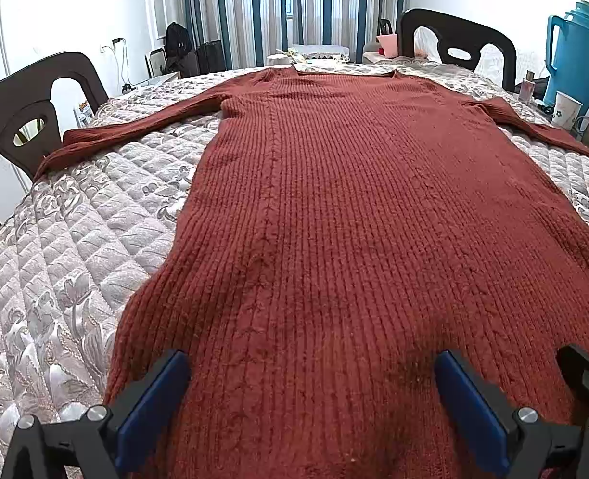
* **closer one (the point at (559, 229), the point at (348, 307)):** The point at (348, 307).
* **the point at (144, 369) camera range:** 10 centimetres.
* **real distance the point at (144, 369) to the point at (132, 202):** 15 centimetres.
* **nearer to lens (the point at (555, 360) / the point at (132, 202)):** The point at (555, 360).
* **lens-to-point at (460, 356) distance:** 9 centimetres.
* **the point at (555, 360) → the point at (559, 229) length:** 11 centimetres.
